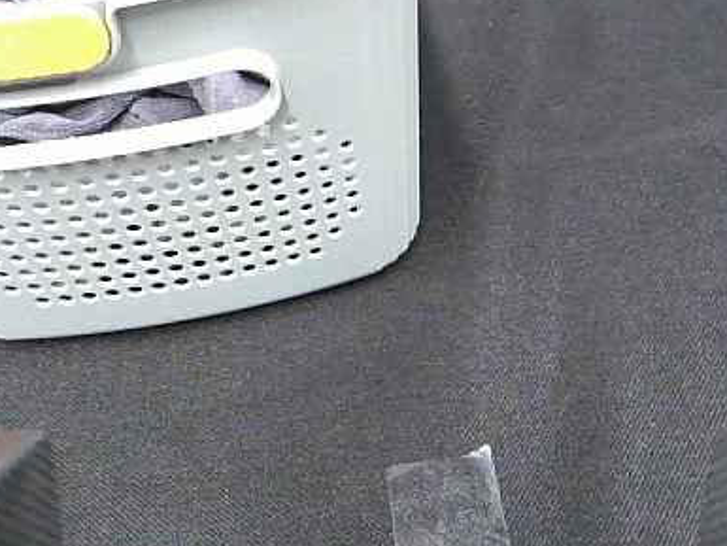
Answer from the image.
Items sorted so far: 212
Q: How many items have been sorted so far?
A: 212 items
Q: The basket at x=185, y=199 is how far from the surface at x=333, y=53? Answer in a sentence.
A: That's roughly 3.5 in.
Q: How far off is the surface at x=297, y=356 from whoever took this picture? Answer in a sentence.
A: I'd say 17.2 in.
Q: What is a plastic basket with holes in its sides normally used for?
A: It is normally used for holding and carrying things such as laundry.
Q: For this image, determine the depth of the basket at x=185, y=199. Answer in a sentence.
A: It's 15.1 in away.
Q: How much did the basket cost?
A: Can't tell from the photo.
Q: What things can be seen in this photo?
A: A plastic basket with cloth inside, a clear strip, and dark fabric.
